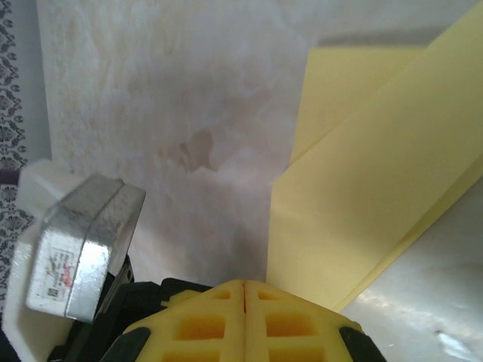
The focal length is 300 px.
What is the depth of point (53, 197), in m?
0.113
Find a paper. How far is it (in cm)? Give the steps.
Location: (376, 181)
Edge pixels: (350, 115), (441, 212)
Span in pixels = sqrt((441 - 350)**2 + (212 - 115)**2) = 133 px
Actual span ~ 4.5 cm
Distance = focal length * actual span / span in pixels = 300 * 4.5 / 133 = 10.2 cm
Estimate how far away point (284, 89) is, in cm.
13.8
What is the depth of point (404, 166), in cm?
9.7
